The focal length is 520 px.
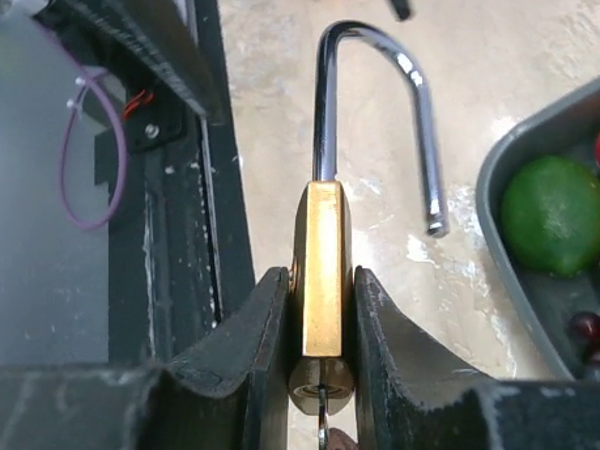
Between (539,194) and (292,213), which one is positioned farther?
(292,213)

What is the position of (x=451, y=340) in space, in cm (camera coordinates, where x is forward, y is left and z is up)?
(36.3, -10.9, -8.3)

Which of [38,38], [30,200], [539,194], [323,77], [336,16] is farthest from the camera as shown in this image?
[38,38]

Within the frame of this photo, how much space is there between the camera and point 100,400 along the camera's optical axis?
0.033m

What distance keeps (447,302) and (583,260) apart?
0.104 metres

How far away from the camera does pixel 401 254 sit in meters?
0.399

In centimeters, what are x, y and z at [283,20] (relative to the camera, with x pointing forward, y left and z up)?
(53.7, 1.7, 21.5)

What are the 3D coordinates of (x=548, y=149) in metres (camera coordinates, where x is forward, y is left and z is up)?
(0.347, -0.173, 0.052)

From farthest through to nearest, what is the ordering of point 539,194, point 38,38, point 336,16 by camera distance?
1. point 38,38
2. point 336,16
3. point 539,194

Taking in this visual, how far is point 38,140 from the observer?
2.046 feet

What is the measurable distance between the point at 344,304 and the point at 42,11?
44.9 cm

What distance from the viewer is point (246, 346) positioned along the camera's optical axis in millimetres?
88

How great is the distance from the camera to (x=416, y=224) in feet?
1.320

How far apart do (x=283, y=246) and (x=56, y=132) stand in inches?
13.50

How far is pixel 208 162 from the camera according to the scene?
51.5 centimetres

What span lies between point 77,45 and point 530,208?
40.6 cm

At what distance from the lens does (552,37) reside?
407mm

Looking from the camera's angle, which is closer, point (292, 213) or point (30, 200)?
point (292, 213)

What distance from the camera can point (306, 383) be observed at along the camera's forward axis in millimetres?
114

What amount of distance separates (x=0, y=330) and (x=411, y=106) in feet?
1.527

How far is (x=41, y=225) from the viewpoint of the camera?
1.870 feet

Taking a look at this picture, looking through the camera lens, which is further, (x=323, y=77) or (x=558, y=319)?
(x=558, y=319)

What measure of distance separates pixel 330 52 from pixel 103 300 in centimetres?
40.7
